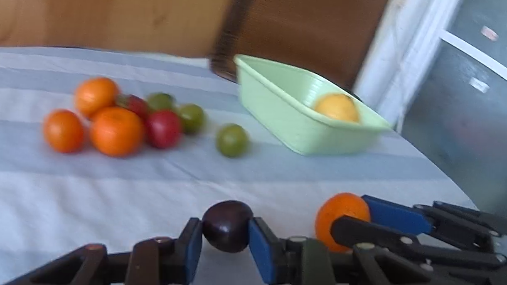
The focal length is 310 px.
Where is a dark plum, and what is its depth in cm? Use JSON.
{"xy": [227, 232], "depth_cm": 14.5}
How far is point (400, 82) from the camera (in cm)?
65.9
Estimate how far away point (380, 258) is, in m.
0.088
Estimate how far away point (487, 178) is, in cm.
48.1
